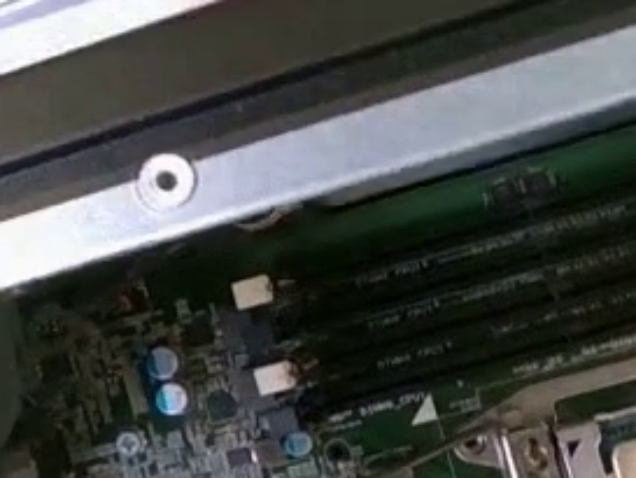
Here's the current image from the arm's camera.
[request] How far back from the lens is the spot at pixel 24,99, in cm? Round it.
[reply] 8 cm
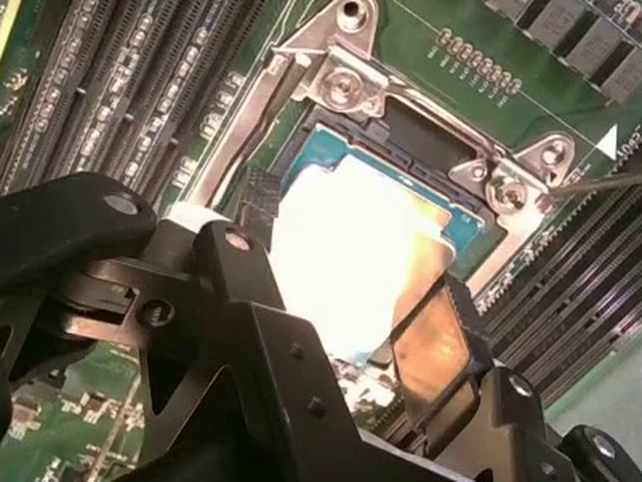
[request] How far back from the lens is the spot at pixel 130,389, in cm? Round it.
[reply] 18 cm
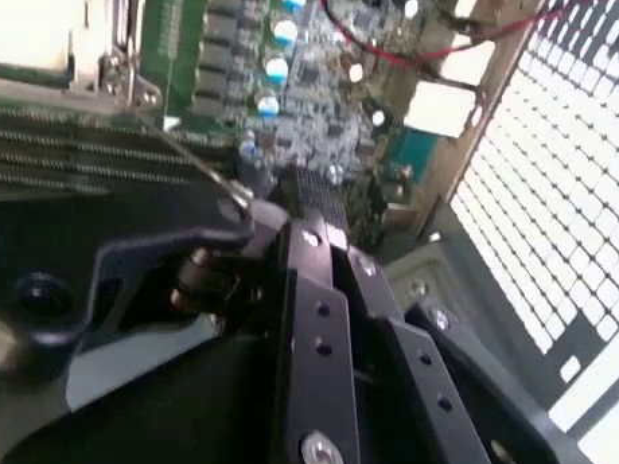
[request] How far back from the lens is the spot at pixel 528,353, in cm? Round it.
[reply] 16 cm
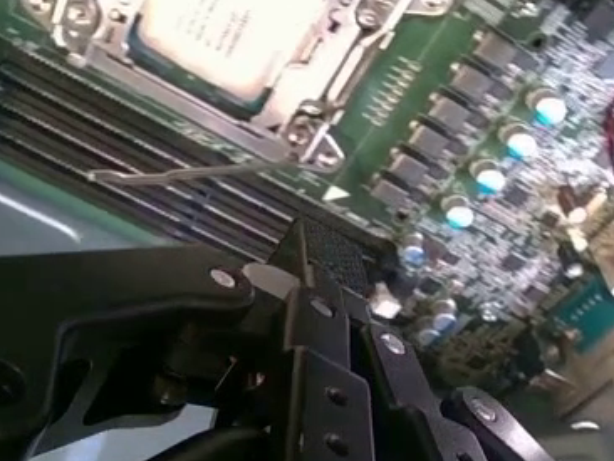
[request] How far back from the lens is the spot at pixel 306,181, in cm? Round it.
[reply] 22 cm
